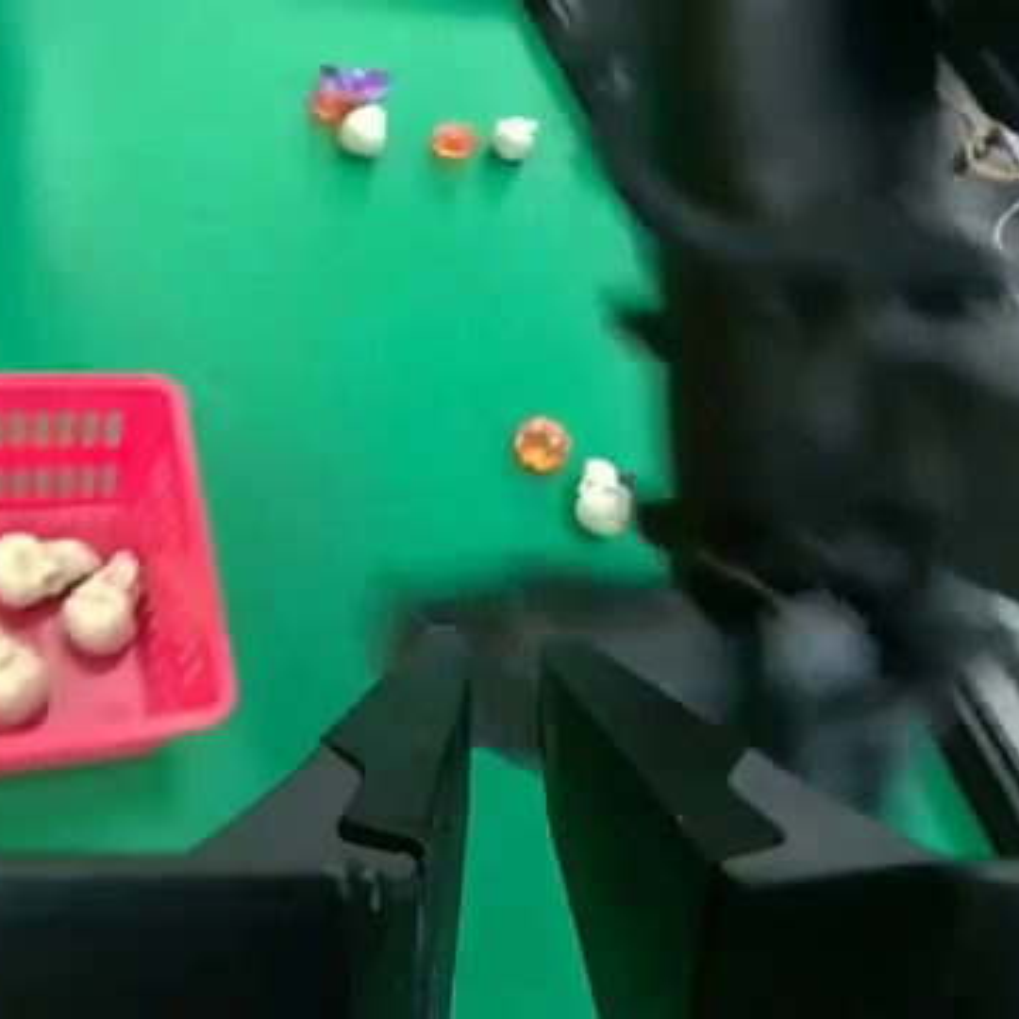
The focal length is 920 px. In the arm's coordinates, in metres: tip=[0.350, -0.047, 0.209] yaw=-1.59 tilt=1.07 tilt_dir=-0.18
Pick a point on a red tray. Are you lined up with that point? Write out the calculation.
Red tray: at (199, 612)
Spot straight below the gripper: (259, 1002)
Offset right in the picture ~ -0.036 m
Offset up in the picture ~ 0.085 m
Picture right, in the arm's axes = (cos(yaw), sin(yaw)) = (cos(-1.59), sin(-1.59)) = (-0.019, -1.000)
Picture up, in the arm's axes = (-sin(yaw), cos(yaw)) = (1.000, -0.019)
Move = offset right * picture right + offset up * picture up = -0.036 * (-0.019, -1.000) + 0.085 * (1.000, -0.019) = (0.086, 0.034) m
Target = tip + move = (0.350, -0.047) + (0.086, 0.034) = (0.436, -0.013) m
Length of the move = sqrt(0.086**2 + 0.034**2) = 0.092 m
Lined up (within 0.02 m)? 0.092 >= 0.02, so no
